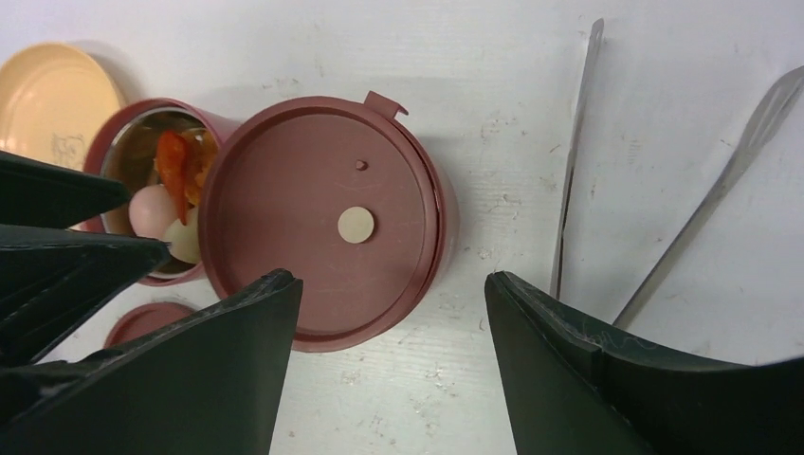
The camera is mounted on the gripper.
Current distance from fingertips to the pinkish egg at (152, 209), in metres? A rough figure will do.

0.28 m

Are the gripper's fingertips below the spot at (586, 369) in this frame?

no

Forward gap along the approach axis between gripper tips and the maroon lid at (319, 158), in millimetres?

108 mm

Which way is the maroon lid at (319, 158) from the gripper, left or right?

left

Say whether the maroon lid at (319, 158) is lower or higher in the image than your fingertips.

higher

